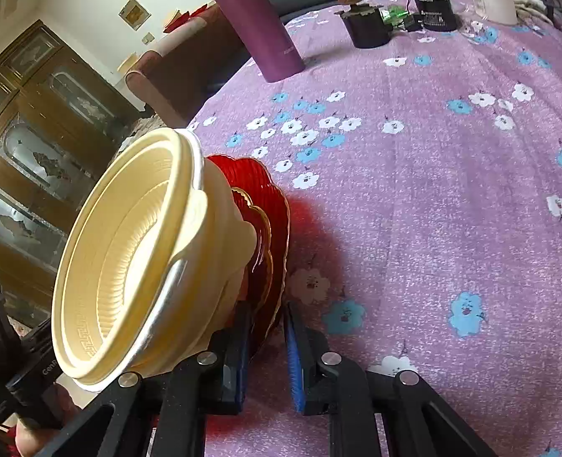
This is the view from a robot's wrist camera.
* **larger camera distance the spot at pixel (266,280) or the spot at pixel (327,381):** The spot at pixel (266,280)
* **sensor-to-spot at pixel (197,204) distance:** 9 cm
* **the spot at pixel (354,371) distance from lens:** 7 cm
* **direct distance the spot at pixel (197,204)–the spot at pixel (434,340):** 13 cm
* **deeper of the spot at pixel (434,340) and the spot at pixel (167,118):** The spot at pixel (167,118)
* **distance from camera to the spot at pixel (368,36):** 27 cm
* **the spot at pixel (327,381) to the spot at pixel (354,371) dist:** 1 cm
